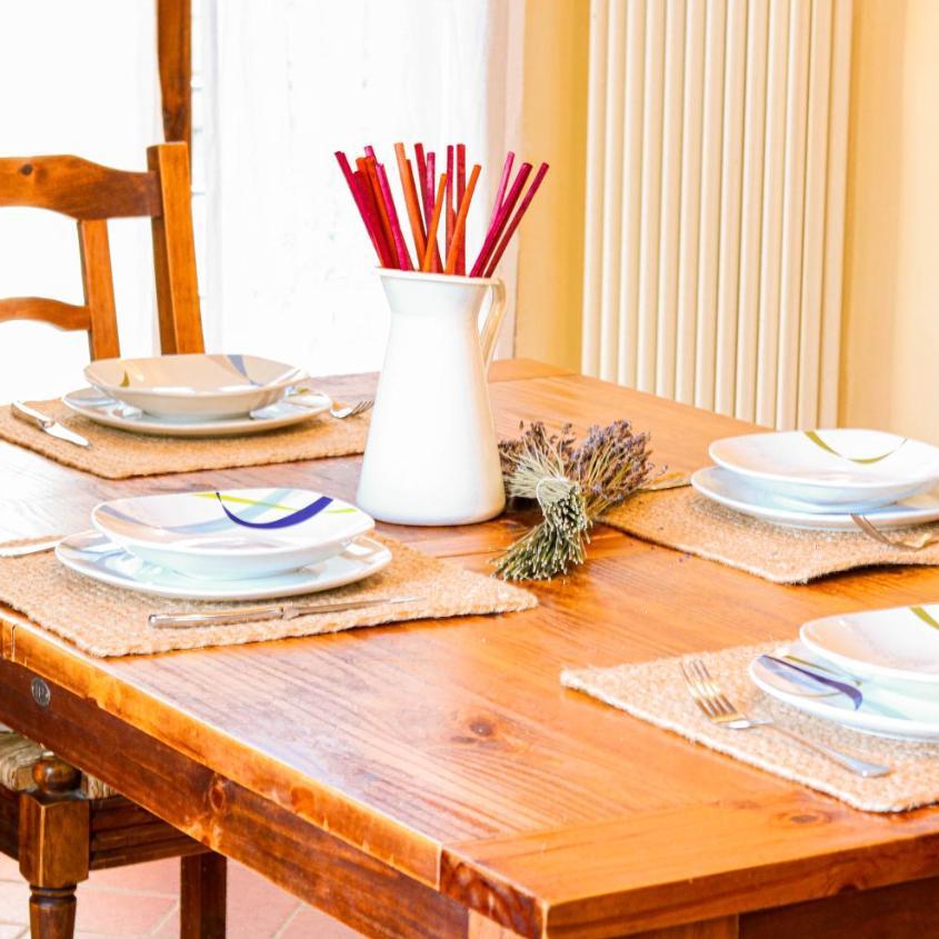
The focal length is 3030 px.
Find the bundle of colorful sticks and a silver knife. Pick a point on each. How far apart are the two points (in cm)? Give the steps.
Bundle of colorful sticks: pixel (437, 210), depth ≈ 263.8 cm
Silver knife: pixel (259, 613), depth ≈ 235.9 cm
Gap across the image ≈ 35.9 cm
Depth gap = 263.8 − 235.9 = 27.9 cm
Straight-line distance = √(gap across the image² + depth gap²) = √(35.9² + 27.9²) = 45.5 cm
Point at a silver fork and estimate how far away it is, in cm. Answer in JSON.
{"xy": [742, 721], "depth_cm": 213.4}
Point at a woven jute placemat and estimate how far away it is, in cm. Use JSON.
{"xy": [903, 757], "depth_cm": 207.2}
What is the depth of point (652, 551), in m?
2.63
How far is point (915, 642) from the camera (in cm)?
223.0
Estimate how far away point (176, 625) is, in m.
2.32
